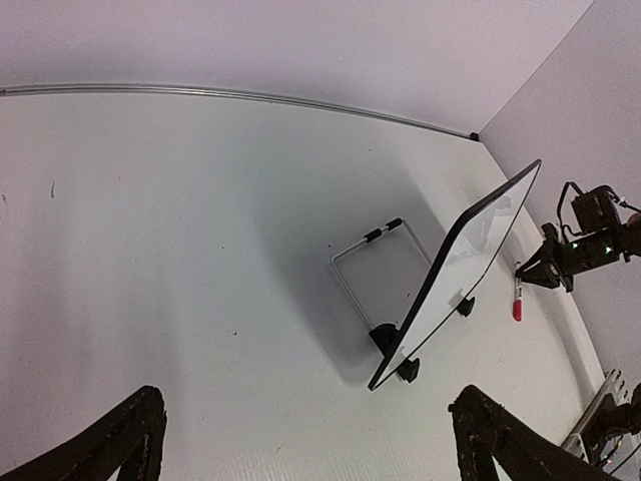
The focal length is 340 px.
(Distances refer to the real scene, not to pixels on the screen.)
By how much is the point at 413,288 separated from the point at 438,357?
99 millimetres

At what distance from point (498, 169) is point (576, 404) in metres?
0.60

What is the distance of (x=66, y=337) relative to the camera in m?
0.24

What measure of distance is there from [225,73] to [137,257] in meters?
0.36

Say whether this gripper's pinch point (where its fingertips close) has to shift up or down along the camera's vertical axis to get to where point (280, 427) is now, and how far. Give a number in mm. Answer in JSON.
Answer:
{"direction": "down", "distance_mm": 128}

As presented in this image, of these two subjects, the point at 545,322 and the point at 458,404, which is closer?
the point at 458,404

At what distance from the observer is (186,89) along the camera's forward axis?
0.50 m

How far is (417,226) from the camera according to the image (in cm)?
51.8

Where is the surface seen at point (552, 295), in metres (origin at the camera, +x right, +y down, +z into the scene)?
(0.514, 0.130, 0.597)

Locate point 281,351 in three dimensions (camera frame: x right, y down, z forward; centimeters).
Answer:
(-3.0, 11.6, 32.6)

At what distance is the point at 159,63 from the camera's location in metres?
0.46

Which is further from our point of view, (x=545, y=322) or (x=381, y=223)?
(x=545, y=322)

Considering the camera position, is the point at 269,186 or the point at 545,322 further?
the point at 545,322

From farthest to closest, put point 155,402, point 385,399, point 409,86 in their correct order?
point 409,86 → point 385,399 → point 155,402

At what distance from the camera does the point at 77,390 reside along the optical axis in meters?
0.23

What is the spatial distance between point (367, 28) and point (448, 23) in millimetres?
176

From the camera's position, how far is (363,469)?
284 millimetres

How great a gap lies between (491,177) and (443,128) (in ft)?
0.60

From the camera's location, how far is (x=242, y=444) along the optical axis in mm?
260

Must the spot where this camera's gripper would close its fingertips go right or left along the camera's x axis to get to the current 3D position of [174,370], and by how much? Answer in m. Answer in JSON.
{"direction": "left", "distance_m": 0.124}

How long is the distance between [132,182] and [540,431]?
68.0cm

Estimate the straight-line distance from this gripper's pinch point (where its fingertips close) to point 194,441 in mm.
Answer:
223

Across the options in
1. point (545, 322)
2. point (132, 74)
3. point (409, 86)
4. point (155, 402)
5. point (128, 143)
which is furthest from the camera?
point (409, 86)

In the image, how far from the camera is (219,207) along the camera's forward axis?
391mm

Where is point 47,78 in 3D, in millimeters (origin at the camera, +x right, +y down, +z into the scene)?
(-419, -247, 389)

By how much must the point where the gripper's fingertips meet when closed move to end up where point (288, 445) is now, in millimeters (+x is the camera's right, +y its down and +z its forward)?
(-22, 143, 181)

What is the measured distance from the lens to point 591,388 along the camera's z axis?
0.50m
